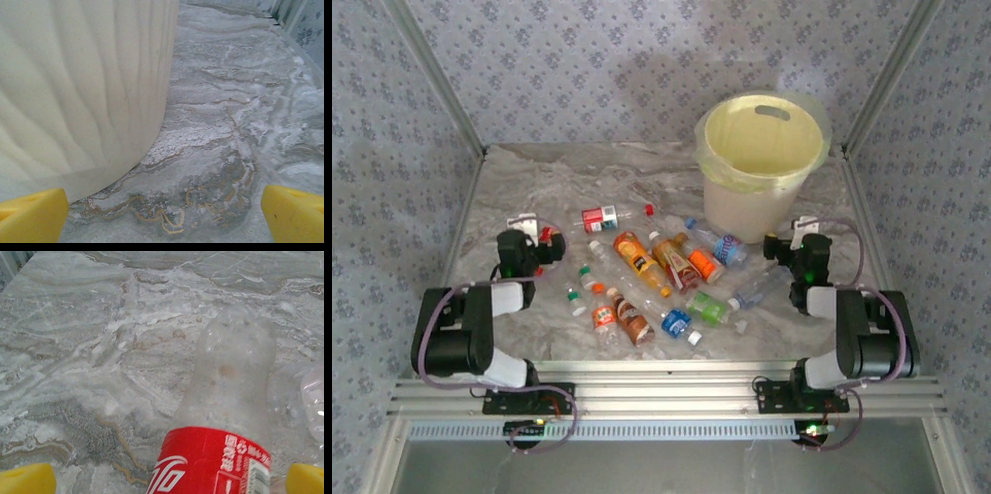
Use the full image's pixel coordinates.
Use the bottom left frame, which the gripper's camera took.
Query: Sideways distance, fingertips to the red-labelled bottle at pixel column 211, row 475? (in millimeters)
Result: 18 mm right
